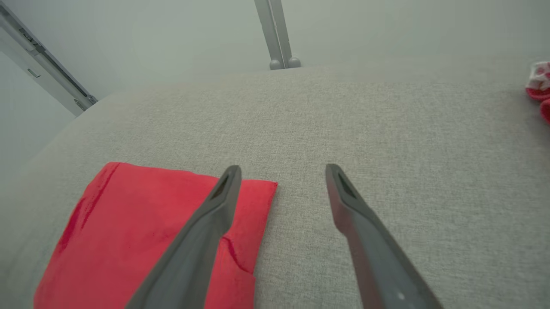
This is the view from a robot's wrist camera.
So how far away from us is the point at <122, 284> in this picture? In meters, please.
0.164 m
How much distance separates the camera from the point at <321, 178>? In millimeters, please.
215 mm
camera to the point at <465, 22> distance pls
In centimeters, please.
51.9 cm
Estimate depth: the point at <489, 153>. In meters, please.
0.189 m
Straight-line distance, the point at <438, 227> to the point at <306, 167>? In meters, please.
0.123 m
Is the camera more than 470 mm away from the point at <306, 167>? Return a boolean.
false
